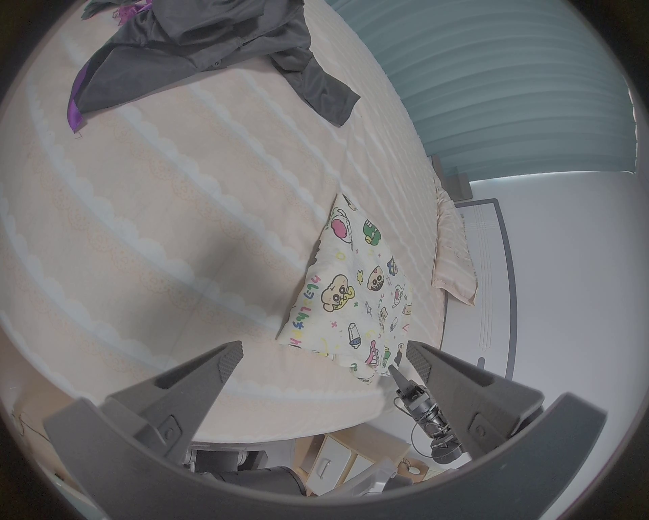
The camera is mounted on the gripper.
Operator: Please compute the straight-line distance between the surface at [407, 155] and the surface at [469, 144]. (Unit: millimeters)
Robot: 1111 mm
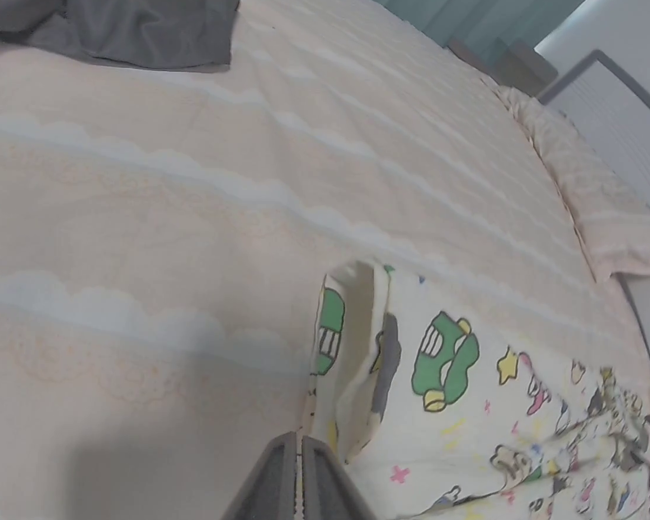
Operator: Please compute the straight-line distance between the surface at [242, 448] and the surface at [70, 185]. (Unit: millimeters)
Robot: 125 mm
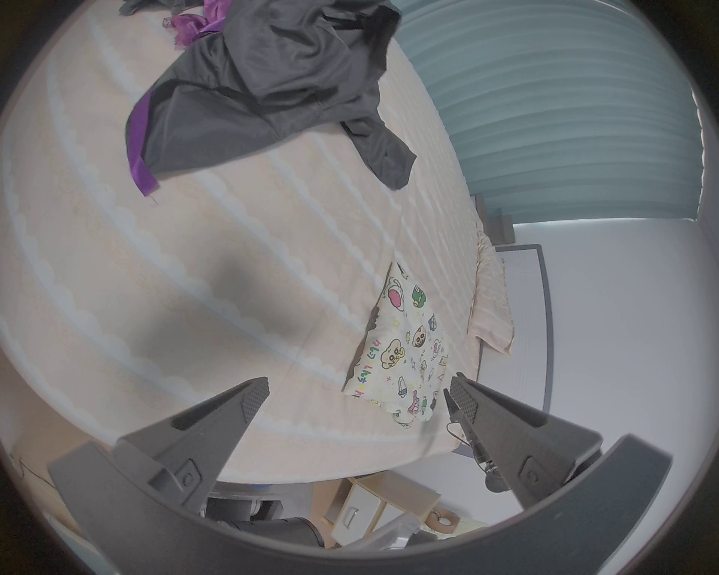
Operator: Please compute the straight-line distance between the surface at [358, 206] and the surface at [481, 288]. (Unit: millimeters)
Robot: 883 mm
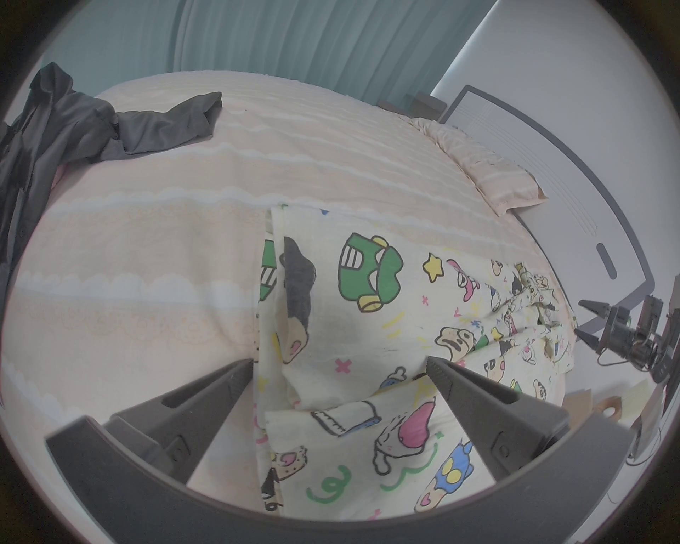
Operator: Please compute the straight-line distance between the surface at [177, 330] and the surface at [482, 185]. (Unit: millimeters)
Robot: 798 mm
